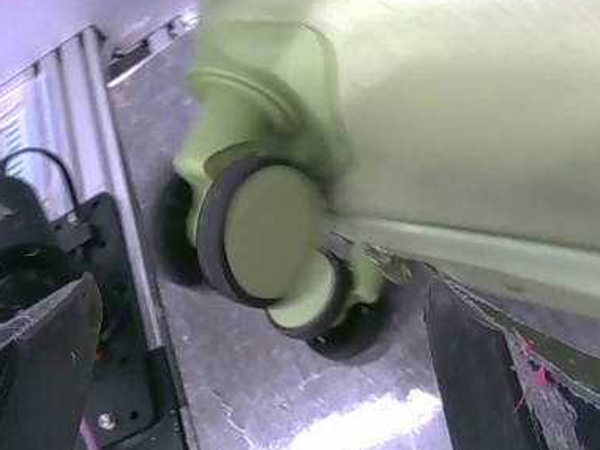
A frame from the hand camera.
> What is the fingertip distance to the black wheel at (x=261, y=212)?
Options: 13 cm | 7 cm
7 cm
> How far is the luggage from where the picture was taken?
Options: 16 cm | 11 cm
16 cm
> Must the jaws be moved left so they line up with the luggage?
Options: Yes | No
No
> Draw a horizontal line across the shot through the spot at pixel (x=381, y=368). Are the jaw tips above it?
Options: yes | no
yes
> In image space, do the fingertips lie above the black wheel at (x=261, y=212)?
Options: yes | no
no
